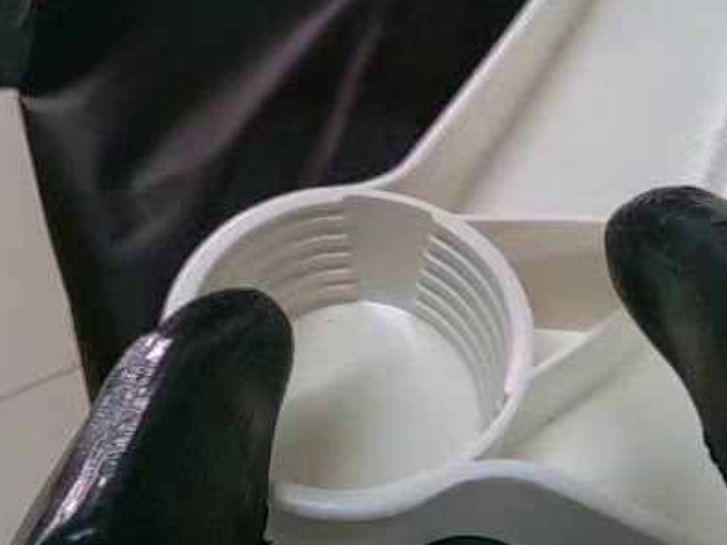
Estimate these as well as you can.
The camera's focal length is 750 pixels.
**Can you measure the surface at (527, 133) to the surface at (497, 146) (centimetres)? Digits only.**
1.0

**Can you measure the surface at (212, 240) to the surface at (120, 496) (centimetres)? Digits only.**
7.8

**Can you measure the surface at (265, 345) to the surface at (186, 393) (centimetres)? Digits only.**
1.8

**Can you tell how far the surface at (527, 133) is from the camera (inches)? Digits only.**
6.8

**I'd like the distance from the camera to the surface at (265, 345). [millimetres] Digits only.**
91

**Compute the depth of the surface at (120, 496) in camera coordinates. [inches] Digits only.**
2.5

